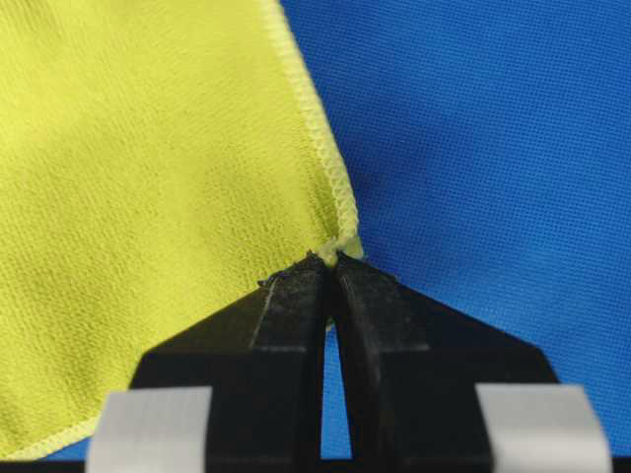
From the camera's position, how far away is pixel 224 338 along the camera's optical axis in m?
0.093

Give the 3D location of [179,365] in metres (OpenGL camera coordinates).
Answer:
(-0.017, -0.015, -0.082)

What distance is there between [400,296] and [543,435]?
1.71 inches

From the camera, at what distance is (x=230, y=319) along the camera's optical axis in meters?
0.102

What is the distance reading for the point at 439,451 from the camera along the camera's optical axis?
2.98 inches

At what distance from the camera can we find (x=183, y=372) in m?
0.081

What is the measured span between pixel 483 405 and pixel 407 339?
0.72 inches

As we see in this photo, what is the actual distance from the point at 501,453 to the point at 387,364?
0.018m

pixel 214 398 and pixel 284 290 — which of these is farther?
pixel 284 290

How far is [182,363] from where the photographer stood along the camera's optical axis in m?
0.083

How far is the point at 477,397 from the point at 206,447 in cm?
3.3

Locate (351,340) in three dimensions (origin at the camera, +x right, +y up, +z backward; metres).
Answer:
(0.007, -0.017, -0.117)

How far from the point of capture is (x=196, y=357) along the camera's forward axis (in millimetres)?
85

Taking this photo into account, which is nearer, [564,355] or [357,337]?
[357,337]

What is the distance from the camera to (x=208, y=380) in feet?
0.260

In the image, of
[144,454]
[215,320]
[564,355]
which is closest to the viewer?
[144,454]

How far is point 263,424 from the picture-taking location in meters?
0.076

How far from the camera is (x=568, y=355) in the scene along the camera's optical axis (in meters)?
0.209

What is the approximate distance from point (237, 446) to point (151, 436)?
0.010m

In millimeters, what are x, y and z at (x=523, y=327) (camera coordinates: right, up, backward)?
(69, -27, -208)

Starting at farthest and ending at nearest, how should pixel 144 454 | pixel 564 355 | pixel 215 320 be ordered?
pixel 564 355 > pixel 215 320 > pixel 144 454
